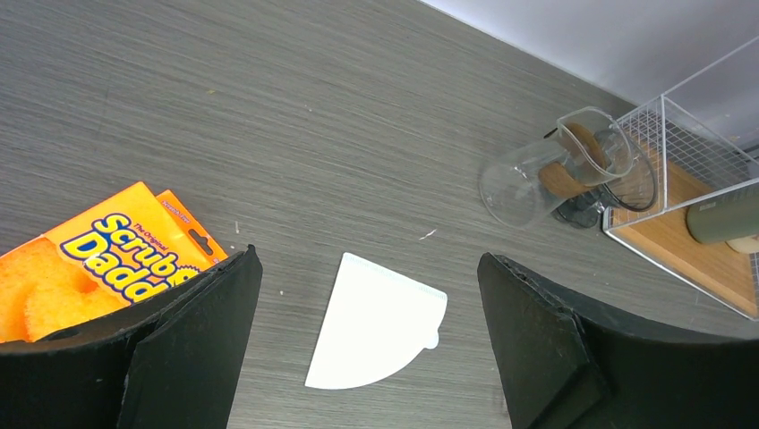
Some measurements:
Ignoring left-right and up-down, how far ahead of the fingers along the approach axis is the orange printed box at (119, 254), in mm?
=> Approximately 62mm.
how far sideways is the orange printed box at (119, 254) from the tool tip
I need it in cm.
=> 16.8cm to the left to line up with the orange printed box at (119, 254).
